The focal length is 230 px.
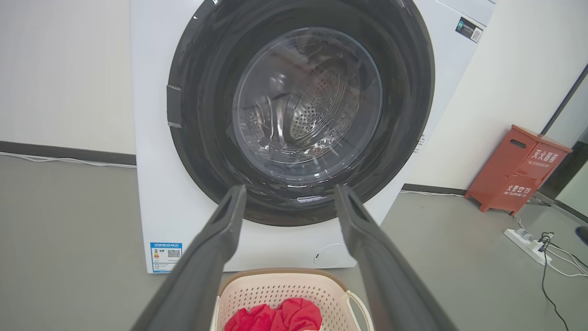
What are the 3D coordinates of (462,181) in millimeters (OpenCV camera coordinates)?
(1239, 51, 1633)

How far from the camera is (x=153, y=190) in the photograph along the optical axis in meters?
0.469

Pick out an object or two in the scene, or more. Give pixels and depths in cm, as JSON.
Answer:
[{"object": "orange-red cabinet", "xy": [517, 170], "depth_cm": 141.6}]

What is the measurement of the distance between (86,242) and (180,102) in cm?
55.9

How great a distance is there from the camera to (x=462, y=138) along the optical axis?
1.404 m

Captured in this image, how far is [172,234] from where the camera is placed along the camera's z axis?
1.723 ft

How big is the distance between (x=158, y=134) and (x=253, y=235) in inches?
12.28

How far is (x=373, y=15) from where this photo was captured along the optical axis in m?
0.377

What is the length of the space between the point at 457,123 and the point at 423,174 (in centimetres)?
36.6

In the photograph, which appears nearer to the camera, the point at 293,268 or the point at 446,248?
the point at 293,268

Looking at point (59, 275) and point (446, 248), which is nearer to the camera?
point (59, 275)

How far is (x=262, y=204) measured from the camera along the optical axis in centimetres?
50.8

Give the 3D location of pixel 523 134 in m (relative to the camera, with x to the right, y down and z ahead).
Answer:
(1.472, -0.255, 1.383)

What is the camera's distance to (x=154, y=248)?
53.6 cm

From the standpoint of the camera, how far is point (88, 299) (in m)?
0.498

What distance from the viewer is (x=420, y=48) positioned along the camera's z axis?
409 mm

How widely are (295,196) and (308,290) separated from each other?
249mm

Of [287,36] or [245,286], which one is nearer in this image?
[287,36]
